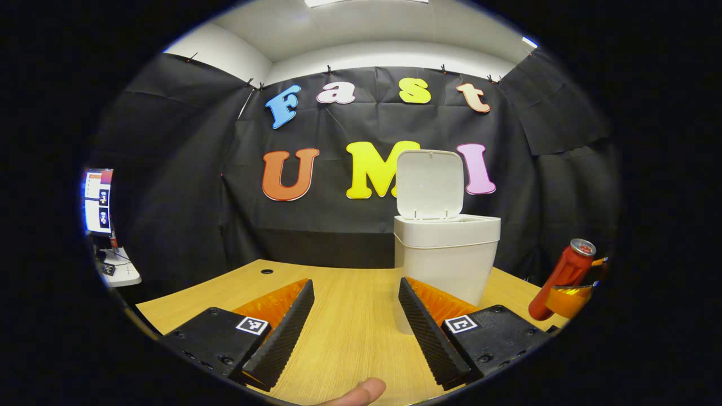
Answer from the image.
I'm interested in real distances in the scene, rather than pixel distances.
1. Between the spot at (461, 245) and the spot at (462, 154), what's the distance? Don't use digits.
Seven hundred forty-five millimetres.
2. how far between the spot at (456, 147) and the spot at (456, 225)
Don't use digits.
Seven hundred fifty-six millimetres.
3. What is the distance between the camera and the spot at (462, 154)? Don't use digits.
Seven hundred sixty-seven millimetres.
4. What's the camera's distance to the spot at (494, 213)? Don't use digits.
Six hundred seventy-seven millimetres.
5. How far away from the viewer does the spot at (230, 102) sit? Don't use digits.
Six hundred ninety-nine millimetres.
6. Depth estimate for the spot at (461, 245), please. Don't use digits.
Two hundred thirty-five millimetres.
